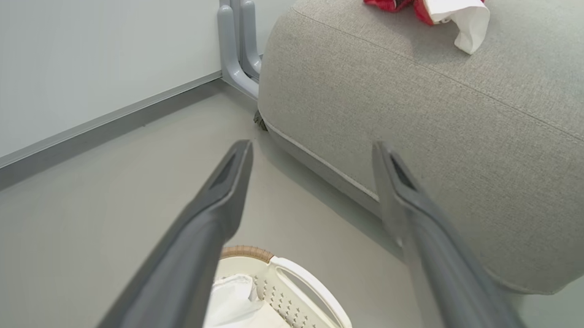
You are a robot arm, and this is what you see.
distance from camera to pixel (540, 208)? 0.316 m.
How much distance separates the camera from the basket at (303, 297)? 0.342 m.
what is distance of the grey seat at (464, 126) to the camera 0.331 m.
